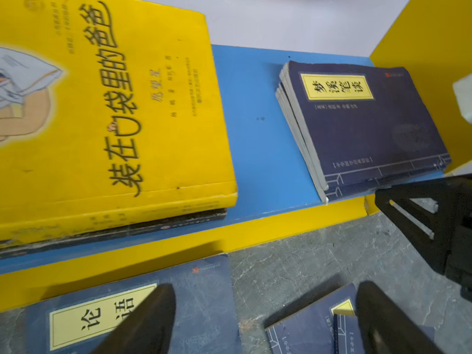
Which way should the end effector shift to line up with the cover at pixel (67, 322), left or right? left
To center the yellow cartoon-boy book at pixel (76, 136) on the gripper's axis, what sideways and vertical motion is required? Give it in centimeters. left: 9.7 centimeters, up: 4.5 centimeters
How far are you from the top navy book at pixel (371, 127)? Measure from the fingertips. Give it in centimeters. 21.8 centimeters
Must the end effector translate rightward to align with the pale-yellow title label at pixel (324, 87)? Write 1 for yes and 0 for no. 1
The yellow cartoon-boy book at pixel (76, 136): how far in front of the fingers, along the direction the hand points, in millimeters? 54 millimeters
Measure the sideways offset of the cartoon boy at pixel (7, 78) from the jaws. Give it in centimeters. left: 13.2 centimeters
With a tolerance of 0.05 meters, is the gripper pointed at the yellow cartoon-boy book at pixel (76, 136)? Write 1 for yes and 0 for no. 0
